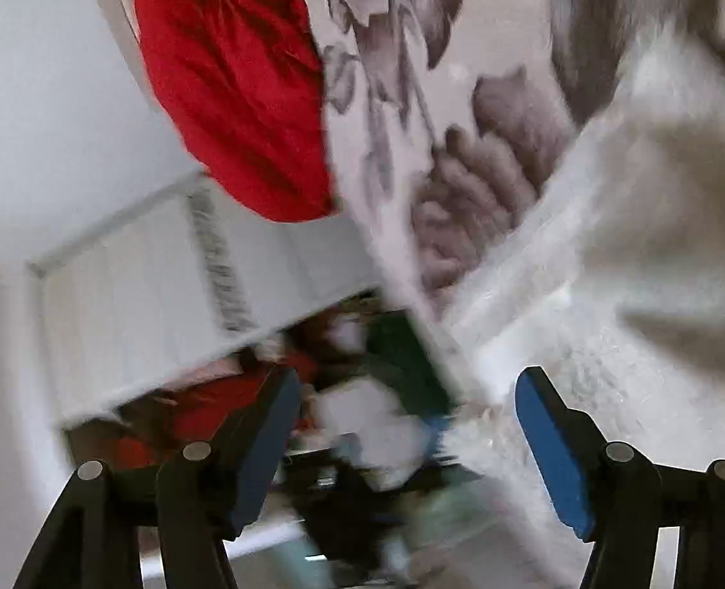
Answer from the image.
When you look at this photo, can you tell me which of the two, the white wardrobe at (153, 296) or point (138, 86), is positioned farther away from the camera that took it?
the white wardrobe at (153, 296)
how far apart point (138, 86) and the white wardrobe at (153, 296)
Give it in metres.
about 1.119 metres
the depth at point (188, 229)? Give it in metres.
about 2.148 metres
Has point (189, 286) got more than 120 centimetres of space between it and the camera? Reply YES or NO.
YES
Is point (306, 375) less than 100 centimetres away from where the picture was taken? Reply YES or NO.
NO
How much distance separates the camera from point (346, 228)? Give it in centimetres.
about 213.6 centimetres
